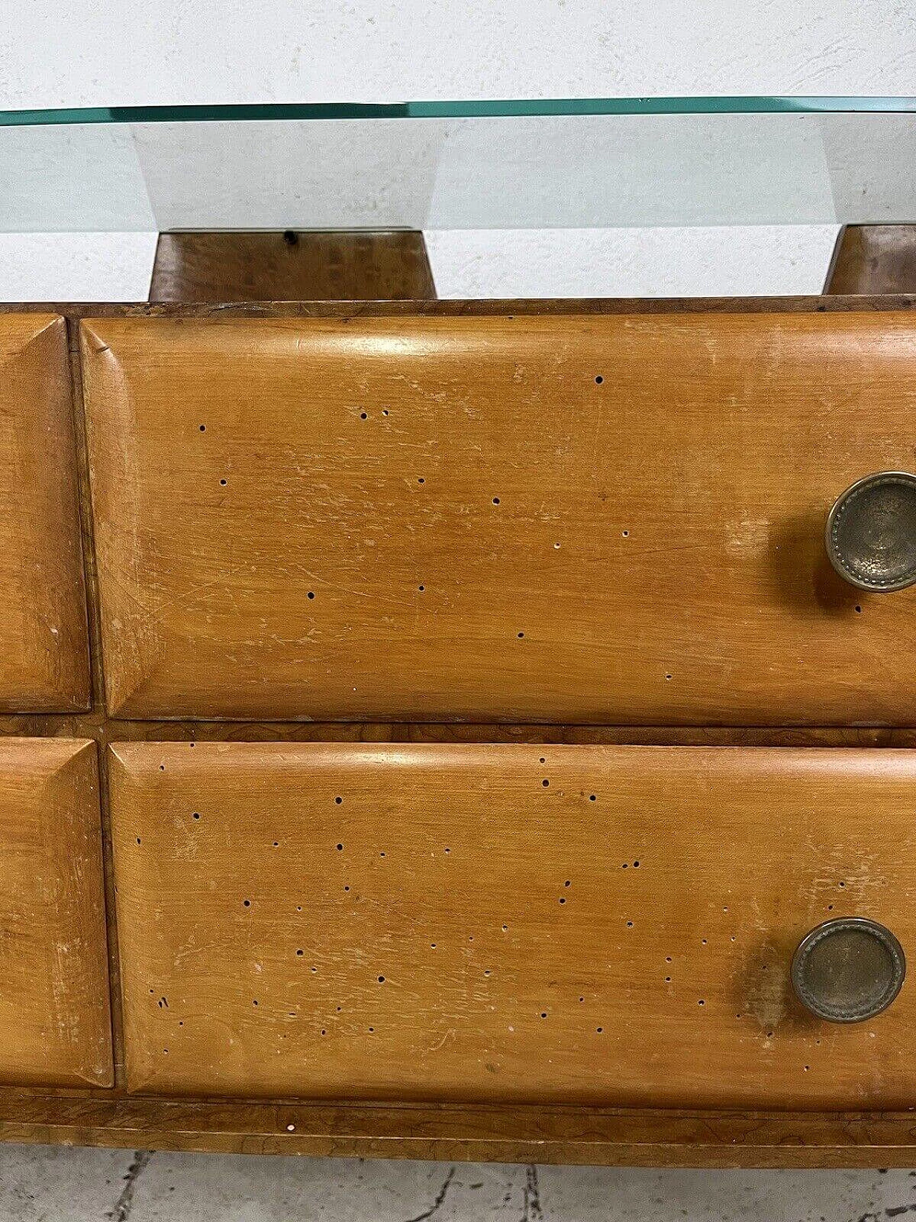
- Which lies at the greater depth: the spot at pixel 402,239 or the spot at pixel 786,983?
= spot at pixel 402,239
- How far off is the brass hardware at pixel 848,969 from whoever took this picture? I need it in inches. No need to be exact. Just the number.
= 20
- What's the as-the-crow-flies distance from the spot at pixel 391,938 to the brass hardware at pixel 848,969? I need it in inches. No need to be exact. Just the number.
= 8
- How far does the camera sit from the spot at pixel 391,938? I need it in inches. No need to be exact. Just the number.
= 21
- From the camera, how far is the spot at pixel 600,534? I need it in inches. No need to be exact. Just the number.
= 20
